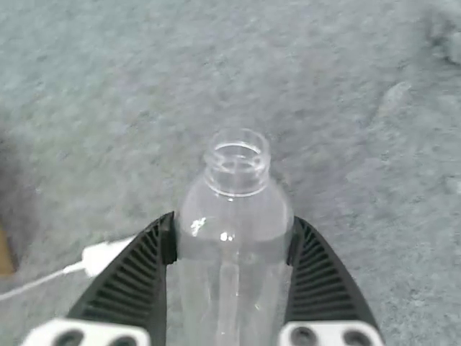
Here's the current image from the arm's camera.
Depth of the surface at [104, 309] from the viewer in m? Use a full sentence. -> The estimated depth of the surface at [104, 309] from the camera is 0.083m.
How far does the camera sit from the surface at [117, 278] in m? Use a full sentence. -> The camera depth at the surface at [117, 278] is 0.095m.
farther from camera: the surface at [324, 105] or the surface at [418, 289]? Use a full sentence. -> Comparing the surface at [324, 105] with the surface at [418, 289], the object at greater depth is the surface at [324, 105].
